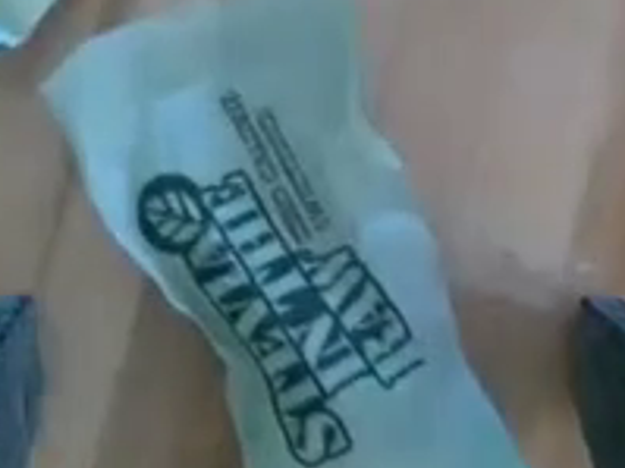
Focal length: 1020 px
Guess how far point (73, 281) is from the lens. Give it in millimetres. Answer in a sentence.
Point (73, 281) is at a depth of 107 millimetres.
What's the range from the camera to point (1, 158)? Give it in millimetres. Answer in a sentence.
The distance from the camera to point (1, 158) is 107 millimetres.
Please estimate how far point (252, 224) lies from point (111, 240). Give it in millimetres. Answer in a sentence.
From point (252, 224) to point (111, 240) it is 15 millimetres.
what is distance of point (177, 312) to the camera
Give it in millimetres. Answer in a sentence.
The distance between the lens and point (177, 312) is 109 millimetres.
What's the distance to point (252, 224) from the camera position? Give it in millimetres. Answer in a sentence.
The image puts point (252, 224) at a depth of 107 millimetres.
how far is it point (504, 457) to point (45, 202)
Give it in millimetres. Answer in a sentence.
Taking depth into account, point (504, 457) and point (45, 202) are 55 millimetres apart.
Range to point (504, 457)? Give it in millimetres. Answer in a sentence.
The camera's distance to point (504, 457) comes out to 109 millimetres.
